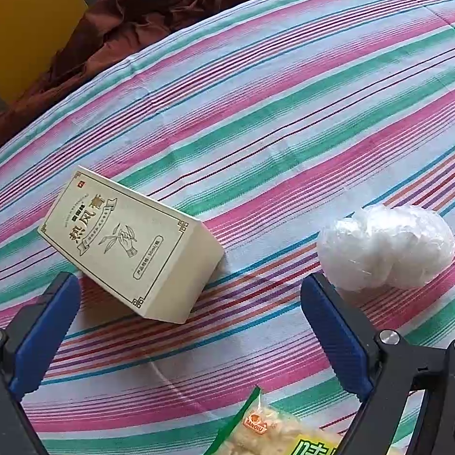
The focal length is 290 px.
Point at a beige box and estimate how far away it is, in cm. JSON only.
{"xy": [147, 253], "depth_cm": 13.1}
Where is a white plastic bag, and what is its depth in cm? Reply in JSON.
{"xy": [401, 246], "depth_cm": 10.1}
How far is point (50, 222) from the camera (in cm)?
16.4
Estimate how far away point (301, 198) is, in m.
0.166
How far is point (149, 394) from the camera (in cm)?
14.2
